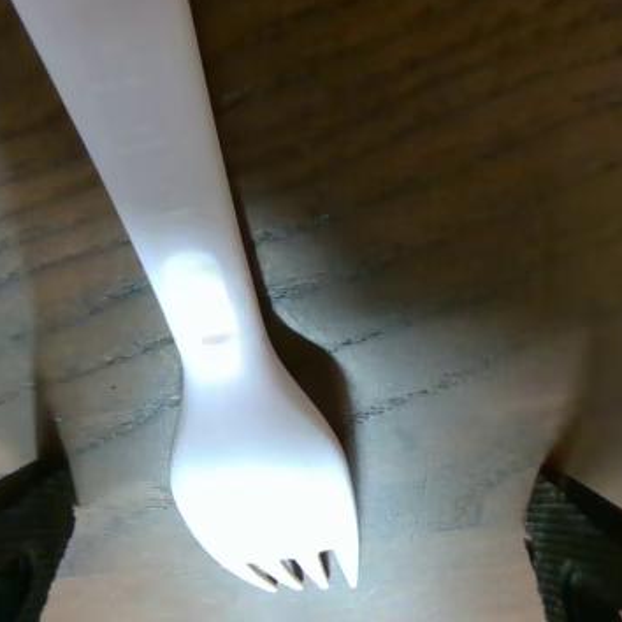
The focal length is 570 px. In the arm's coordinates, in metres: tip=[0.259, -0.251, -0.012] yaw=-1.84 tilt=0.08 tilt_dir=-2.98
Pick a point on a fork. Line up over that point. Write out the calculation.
Fork: at (262, 496)
Going straight down, the gripper lands at: (294, 512)
Gap right in the image ≈ -0.005 m
Gap up in the image ≈ 0.009 m
Image right, in the arm's axes = (cos(yaw), sin(yaw)) = (cos(-1.84), sin(-1.84)) = (-0.266, -0.964)
Image up, in the arm's axes = (-sin(yaw), cos(yaw)) = (0.964, -0.266)
Move = gap right · image right + gap up · image up = -0.005 · (-0.266, -0.964) + 0.009 · (0.964, -0.266) = (0.010, 0.002) m
New position = tip + move = (0.259, -0.251) + (0.010, 0.002) = (0.269, -0.249) m
Length of the move = √(0.010² + 0.002²) = 0.010 m
Already lined up (within 0.02 m)? 0.010 < 0.02, so yes
